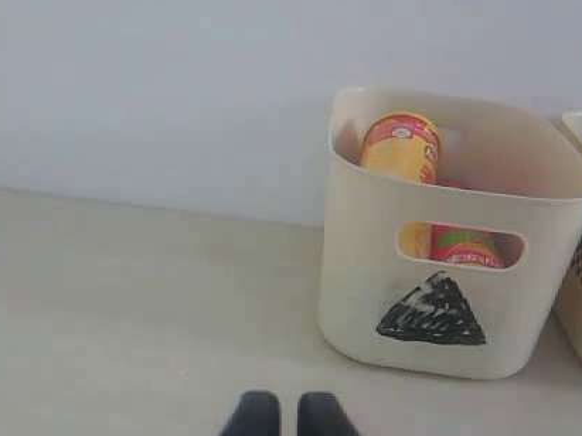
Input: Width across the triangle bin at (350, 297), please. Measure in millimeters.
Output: Something like 153 mm.
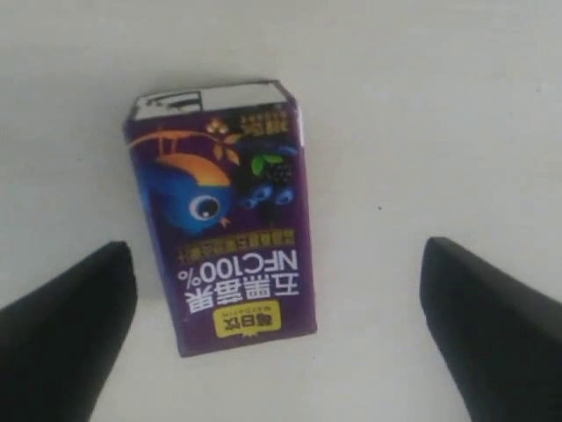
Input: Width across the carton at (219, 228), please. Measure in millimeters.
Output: Something like 46 mm.
